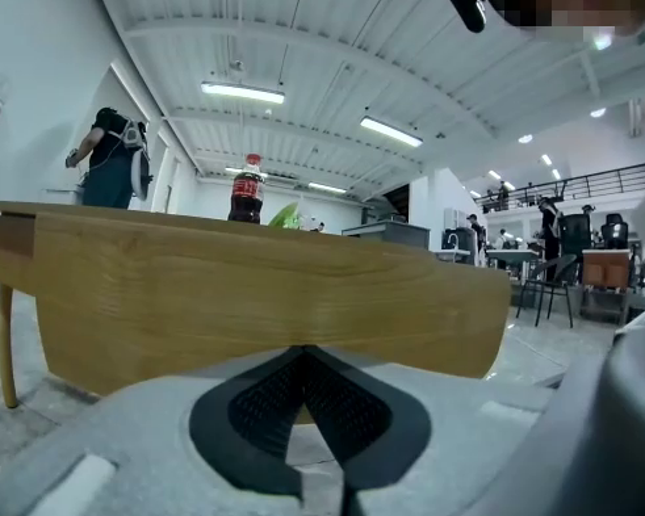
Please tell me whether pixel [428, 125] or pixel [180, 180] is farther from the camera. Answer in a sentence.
Pixel [180, 180], it's more distant.

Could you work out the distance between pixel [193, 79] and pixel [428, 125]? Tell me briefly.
Around 3.94 meters, point to point.

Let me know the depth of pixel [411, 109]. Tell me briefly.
2.60 meters from the camera.

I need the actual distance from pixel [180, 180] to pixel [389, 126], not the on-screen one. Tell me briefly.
Looks like 4.89 meters.

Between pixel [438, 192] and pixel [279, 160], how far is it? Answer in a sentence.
My estimate is 4.03 meters.

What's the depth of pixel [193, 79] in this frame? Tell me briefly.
Close to 2.01 meters.

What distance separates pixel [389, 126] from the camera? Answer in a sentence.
It's roughly 2.75 meters from the lens.

